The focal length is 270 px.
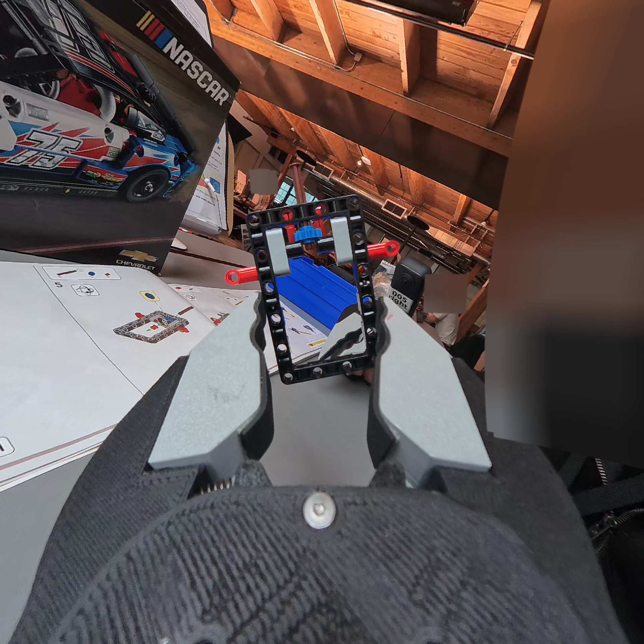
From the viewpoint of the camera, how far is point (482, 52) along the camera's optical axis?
9.760 feet

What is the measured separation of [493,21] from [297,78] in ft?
9.87

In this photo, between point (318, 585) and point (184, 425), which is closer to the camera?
point (318, 585)

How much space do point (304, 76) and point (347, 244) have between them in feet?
19.36

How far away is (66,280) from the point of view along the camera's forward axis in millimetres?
241

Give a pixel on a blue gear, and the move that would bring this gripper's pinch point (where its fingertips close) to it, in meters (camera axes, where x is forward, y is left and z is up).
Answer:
(307, 233), offset (-0.022, 0.007, 0.028)

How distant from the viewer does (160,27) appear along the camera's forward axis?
0.24 meters

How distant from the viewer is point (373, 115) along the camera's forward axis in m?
4.22

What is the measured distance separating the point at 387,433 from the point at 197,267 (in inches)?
20.29

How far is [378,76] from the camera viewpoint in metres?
3.99

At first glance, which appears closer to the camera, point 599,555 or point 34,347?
point 34,347

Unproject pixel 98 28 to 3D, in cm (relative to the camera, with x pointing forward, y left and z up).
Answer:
(21.6, 17.9, 23.5)

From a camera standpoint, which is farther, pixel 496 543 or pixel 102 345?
pixel 102 345

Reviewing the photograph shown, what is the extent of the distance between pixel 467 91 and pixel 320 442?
4.97m

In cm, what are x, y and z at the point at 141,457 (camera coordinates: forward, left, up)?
(6.2, 4.1, -3.1)

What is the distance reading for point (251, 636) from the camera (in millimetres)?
37

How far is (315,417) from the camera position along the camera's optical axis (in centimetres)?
28.3

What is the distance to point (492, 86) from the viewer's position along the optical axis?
3.29 meters
